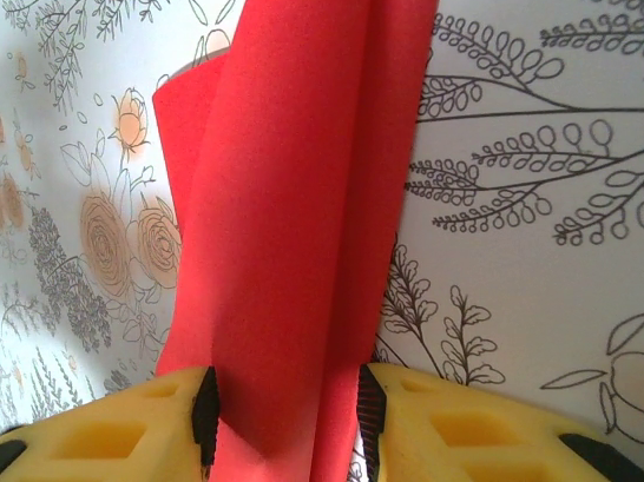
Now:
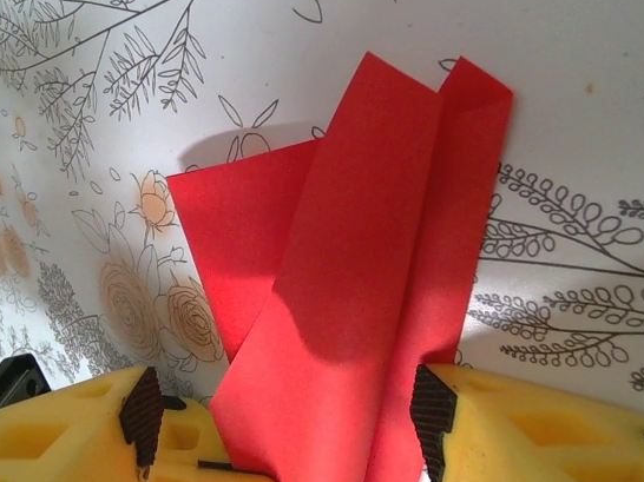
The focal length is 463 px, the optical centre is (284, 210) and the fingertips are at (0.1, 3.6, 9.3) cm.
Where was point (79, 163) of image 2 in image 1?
[69, 94]
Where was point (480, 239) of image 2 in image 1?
[413, 99]
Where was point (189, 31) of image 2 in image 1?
out of view
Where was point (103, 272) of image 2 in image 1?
[84, 208]
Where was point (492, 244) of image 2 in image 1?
[424, 104]
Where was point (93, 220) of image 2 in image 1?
[78, 153]
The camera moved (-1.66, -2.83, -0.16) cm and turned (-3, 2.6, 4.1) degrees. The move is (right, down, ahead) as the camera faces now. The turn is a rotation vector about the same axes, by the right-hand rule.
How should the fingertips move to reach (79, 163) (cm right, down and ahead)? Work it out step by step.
In image 1: (69, 94)
Lens distortion: small
Corrected for the turn = (69, 94) rotated by (3, -2.6, -4.1) degrees = (31, 82)
Parallax in y = 82 - 163 = -81 px
Pixels from centre = 82 - 210 = -128 px
Depth = (focal length × move down - pixels from centre × move ahead) / parallax = (463 × (-2.83) - (-128) × (-0.16)) / (-81) = (-1310.29 - 20.48) / (-81) = -1330.77 / (-81) = 16.4 cm
Right of the camera = (x - centre x) × depth / focal length = (79 - 284) × 16.4 / 463 = -7.3 cm
Down from the camera = (y - centre y) × depth / focal length = (163 - 210) × 16.4 / 463 = -1.7 cm
Offset = (right, down, depth) - fingertips = (-7.3, -1.7, 16.4) - (0.1, 3.6, 9.3) = (-7.4, -5.3, 7.1) cm
Between the fingers? no
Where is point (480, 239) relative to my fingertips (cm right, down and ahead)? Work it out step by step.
In image 1: (413, 99)
Lens distortion: small
Corrected for the turn = (413, 99) rotated by (3, -2.6, -4.1) degrees = (383, 66)
Parallax in y = 66 - 239 = -173 px
Pixels from centre = 66 - 210 = -144 px
Depth = (focal length × move down - pixels from centre × move ahead) / parallax = (463 × (-2.83) - (-144) × (-0.16)) / (-173) = (-1310.29 - 23.04) / (-173) = -1333.33 / (-173) = 7.7 cm
Right of the camera = (x - centre x) × depth / focal length = (480 - 284) × 7.7 / 463 = 3.3 cm
Down from the camera = (y - centre y) × depth / focal length = (239 - 210) × 7.7 / 463 = 0.5 cm
Offset = (right, down, depth) - fingertips = (3.3, 0.5, 7.7) - (0.1, 3.6, 9.3) = (3.2, -3.1, -1.6) cm
Between the fingers? no
